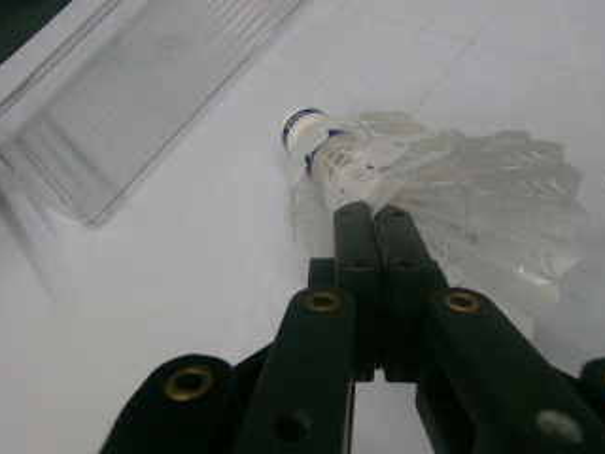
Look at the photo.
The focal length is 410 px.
Which is farther out, point [218, 157] or point [150, 345]?
point [218, 157]
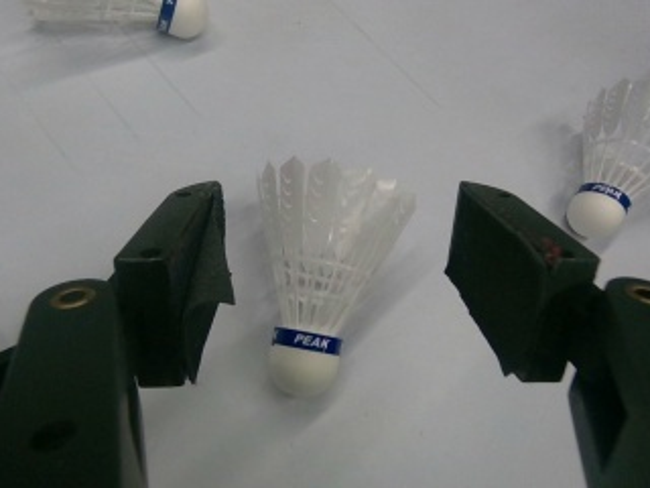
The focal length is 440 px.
Which is farther out, point [518, 452] or point [143, 340]?
point [518, 452]
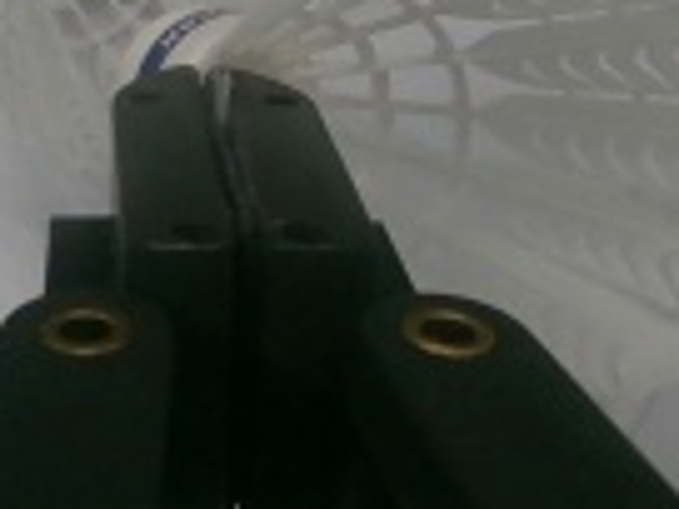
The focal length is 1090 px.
Which is farther out, point [142, 431] or point [626, 62]?
point [626, 62]
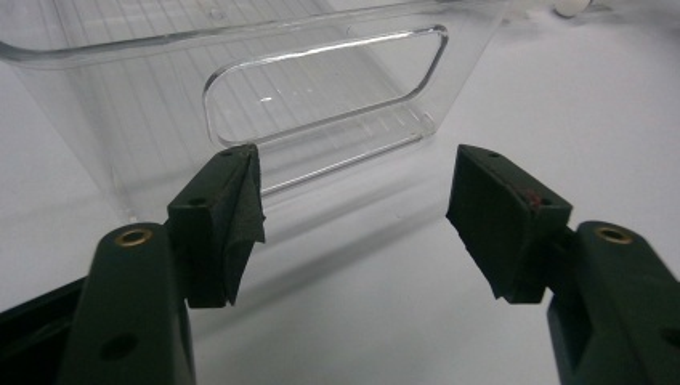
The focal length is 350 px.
Which is farther out, point [380, 93] or point [534, 36]?
point [534, 36]
